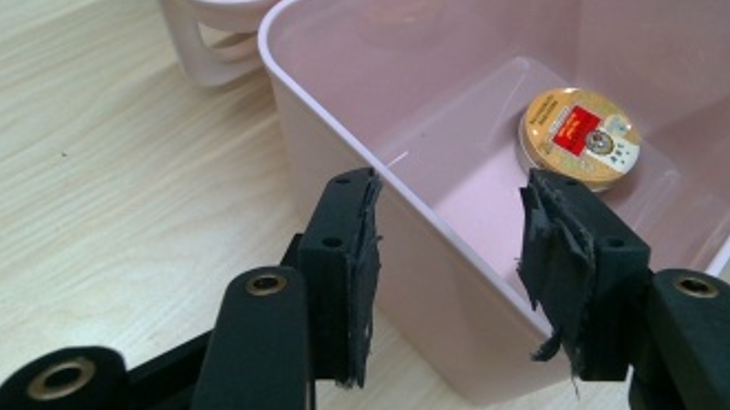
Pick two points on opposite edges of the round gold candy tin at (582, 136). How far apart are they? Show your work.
Real span ≈ 7.0 cm
Endpoints: (523, 115), (637, 156)
Span in the image = sqrt((637 - 523)^2 + (156 - 115)^2) = 121 px
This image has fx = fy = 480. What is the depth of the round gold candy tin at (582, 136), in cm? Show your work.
Depth = focal length * real span / span in the image = 480 * 7.0 / 121 = 27.8 cm
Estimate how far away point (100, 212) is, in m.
0.252
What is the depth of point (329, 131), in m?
0.137
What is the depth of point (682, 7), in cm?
25.4
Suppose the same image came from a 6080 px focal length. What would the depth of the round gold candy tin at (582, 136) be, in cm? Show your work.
Depth = focal length * real span / span in the image = 6080 * 7.0 / 121 = 351.7 cm
